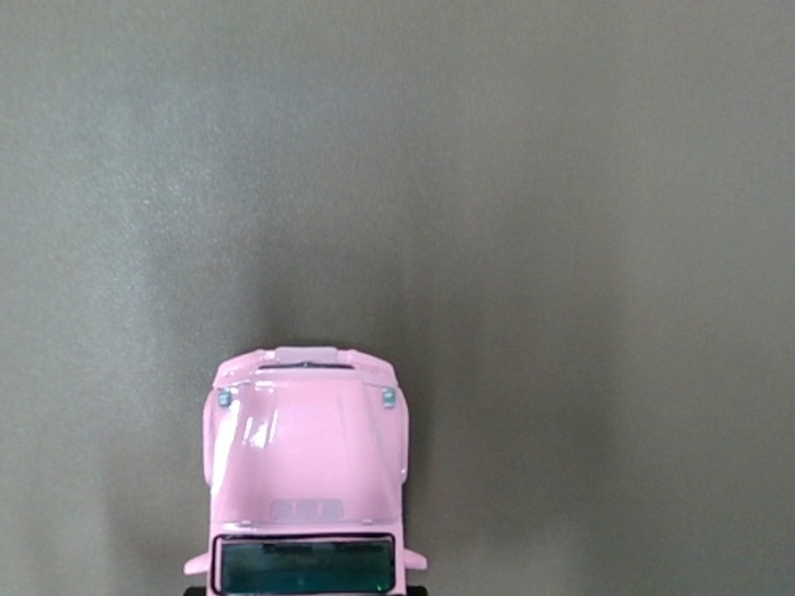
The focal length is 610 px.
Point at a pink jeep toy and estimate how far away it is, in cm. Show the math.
Location: (304, 422)
Opposite edges: (206, 475), (407, 469)
Span in pixels = √((407 − 206)² + (475 − 469)²) = 201 px
Actual span ≈ 4.8 cm
Depth = focal length × actual span ÷ span in pixels = 610 × 4.8 ÷ 201 = 14.6 cm
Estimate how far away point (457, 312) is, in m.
0.170
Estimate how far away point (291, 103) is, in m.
0.159
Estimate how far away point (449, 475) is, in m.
0.177
